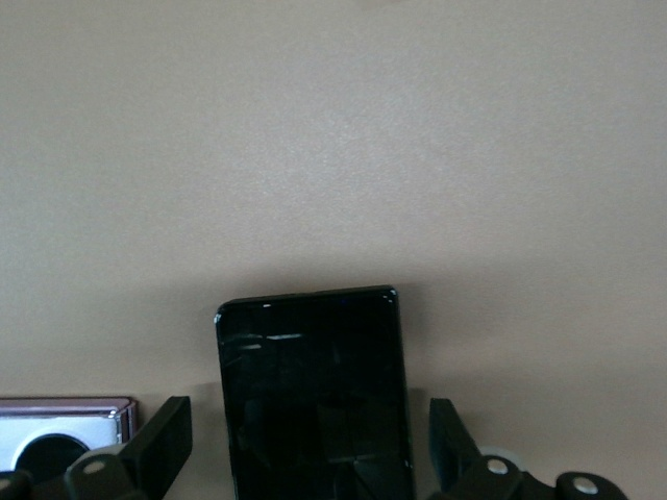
**Question:** in gripper frame, up/down to the long black phone at (314, 391)?
**Answer:** up by 1.7 centimeters

**Question:** gripper has to go left to reach the lilac phone at (57, 431)? Write 1 for yes and 0 for no.
**Answer:** 1

**Question:** Looking at this photo, what's the depth of the long black phone at (314, 391)?
**Answer:** 14.0 centimeters

